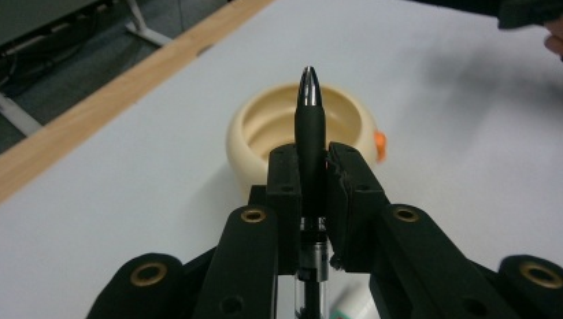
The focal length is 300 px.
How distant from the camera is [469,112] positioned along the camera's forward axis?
1.067ft

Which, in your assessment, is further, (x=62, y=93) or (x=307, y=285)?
(x=62, y=93)

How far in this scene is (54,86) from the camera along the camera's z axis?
1.483 m

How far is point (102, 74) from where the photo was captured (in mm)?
1520

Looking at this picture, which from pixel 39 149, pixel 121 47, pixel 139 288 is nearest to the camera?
pixel 139 288

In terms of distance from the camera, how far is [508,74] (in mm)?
360

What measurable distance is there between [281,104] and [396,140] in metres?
0.147

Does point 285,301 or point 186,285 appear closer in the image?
point 186,285

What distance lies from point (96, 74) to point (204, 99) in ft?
4.862

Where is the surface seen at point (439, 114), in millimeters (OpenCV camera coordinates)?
(175, -50, 328)

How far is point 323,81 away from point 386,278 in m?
0.331

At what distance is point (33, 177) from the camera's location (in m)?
0.336

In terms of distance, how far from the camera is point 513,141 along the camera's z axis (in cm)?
29.8

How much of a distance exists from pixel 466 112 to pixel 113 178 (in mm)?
383

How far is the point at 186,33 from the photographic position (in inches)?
20.03

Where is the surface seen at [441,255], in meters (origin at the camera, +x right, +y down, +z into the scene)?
(0.032, 0.019, 0.058)

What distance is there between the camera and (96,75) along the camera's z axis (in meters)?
1.513
